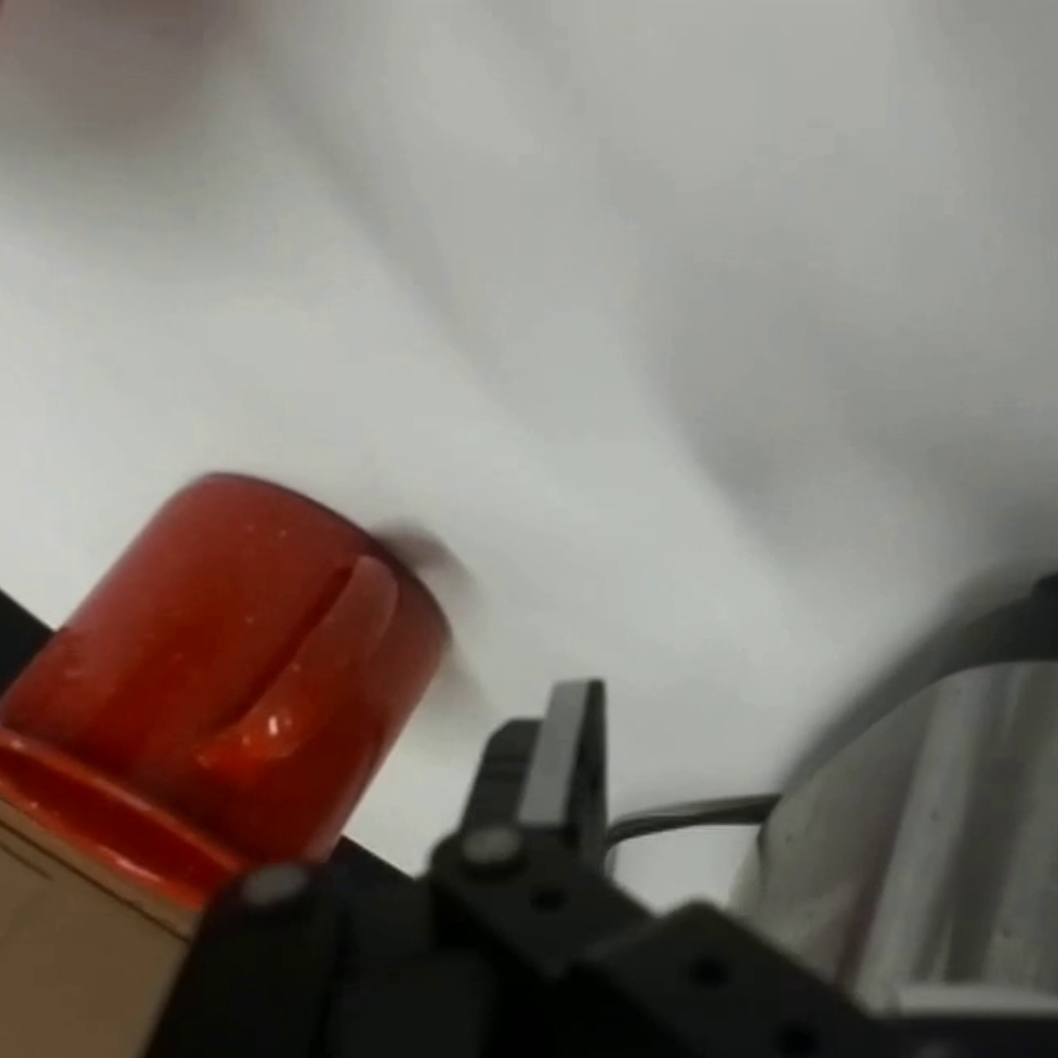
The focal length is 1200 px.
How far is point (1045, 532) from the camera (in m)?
0.192
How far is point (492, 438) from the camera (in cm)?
23.6
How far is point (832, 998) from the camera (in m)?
0.089
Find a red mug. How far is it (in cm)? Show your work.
Location: (187, 732)
Endpoints: (99, 584), (344, 824)
Size in the image = √((344 − 99)² + (824 − 584)²) = 343 px
Actual size ≈ 7.8 cm
Depth = focal length × actual size ÷ size in the image = 1200 × 7.8 ÷ 343 = 27.3 cm
